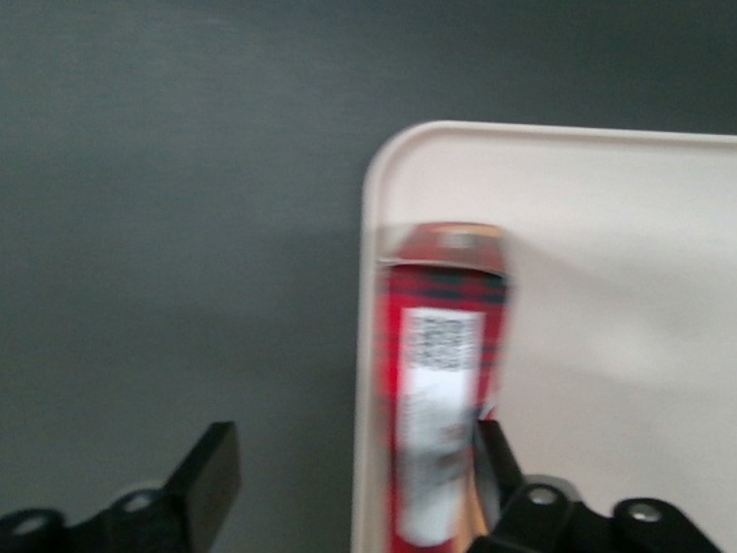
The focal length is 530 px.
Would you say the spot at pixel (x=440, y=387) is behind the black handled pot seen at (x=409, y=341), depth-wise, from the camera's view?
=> I don't see any black handled pot in this image.
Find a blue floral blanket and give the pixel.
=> I can't spot any blue floral blanket.
Are the camera and the spot at pixel (x=174, y=510) more than 26cm apart?
=> No.
Point to the tray.
=> (x=656, y=274)
Does this frame include the red cookie box?
=> Yes.
How far back from the lens is the spot at pixel (x=239, y=198)?
=> About 25.6cm.
